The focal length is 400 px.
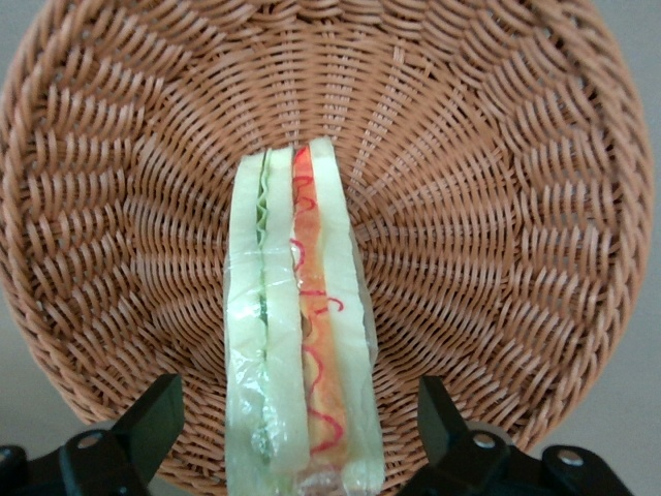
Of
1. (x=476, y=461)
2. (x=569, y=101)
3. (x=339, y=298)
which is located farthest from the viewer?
(x=569, y=101)

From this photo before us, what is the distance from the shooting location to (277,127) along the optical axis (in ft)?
0.687

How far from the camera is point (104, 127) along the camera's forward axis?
19.5 centimetres

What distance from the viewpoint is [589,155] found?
174mm

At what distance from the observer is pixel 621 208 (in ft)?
0.564

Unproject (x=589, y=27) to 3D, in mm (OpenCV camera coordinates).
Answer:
(99, -88, 154)

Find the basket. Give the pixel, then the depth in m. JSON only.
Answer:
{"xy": [496, 186], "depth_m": 0.210}

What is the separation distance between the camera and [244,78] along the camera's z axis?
20.2cm

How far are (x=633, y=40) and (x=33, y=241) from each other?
1.014ft

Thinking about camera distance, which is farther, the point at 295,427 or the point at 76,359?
the point at 76,359

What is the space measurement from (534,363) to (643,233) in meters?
0.079

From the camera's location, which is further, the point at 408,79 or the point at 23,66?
the point at 408,79

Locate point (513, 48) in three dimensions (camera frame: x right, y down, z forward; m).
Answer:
(0.078, -0.088, 0.171)

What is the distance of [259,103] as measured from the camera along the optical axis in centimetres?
20.5

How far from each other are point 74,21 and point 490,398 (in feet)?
0.852

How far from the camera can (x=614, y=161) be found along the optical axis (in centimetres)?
16.8

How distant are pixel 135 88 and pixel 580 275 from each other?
23.3 centimetres

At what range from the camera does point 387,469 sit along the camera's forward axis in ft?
0.723
